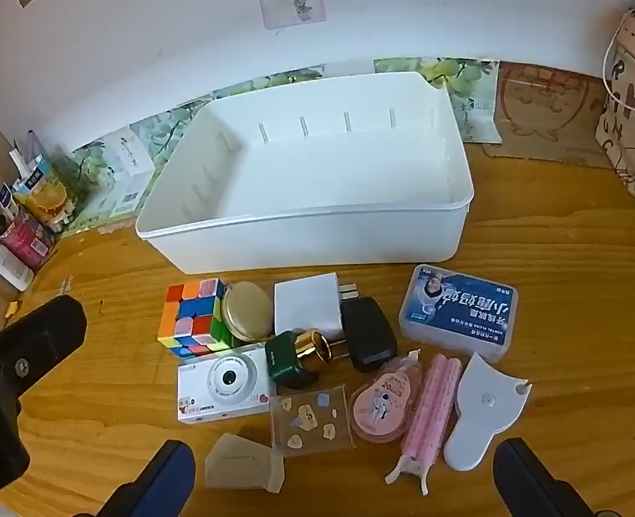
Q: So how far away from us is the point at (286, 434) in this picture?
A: 9.6 inches
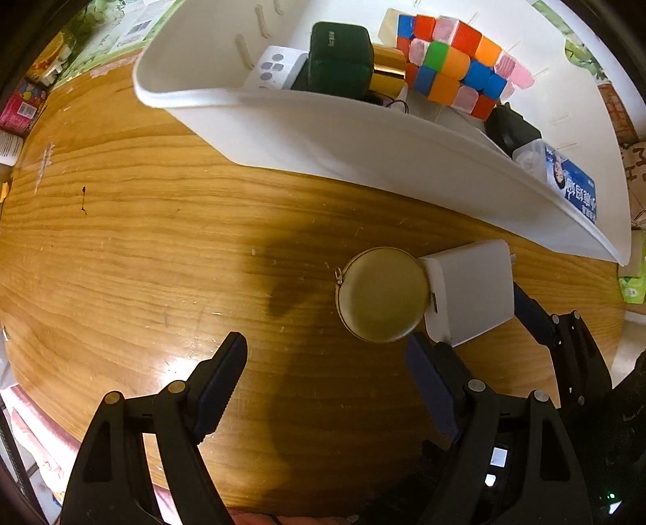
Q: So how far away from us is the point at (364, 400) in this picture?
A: 5.9 inches
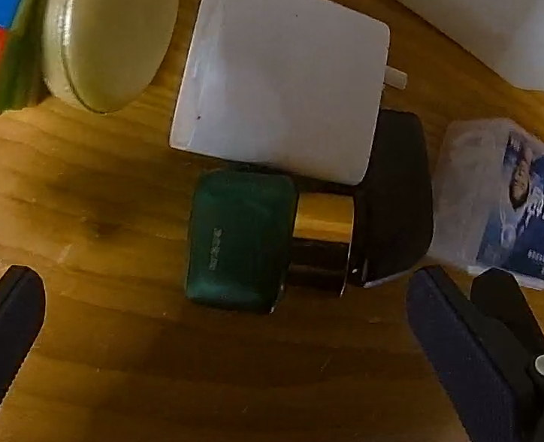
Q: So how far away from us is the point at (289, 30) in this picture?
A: 4.7 inches
